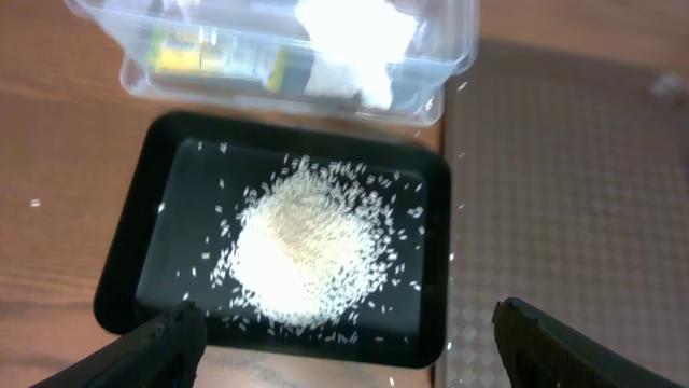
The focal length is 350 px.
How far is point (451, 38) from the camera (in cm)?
31.4
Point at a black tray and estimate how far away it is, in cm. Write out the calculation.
Position in the image: (158, 243)
Edges: (120, 219), (447, 258)
Size in pixels = sqrt((447 - 120)^2 + (258 - 219)^2) = 329 px
Actual size ≈ 27.5 cm
Distance = focal length * actual size / size in pixels = 350 * 27.5 / 329 = 29.3 cm
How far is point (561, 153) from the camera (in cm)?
38.1
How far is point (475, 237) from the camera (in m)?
0.343
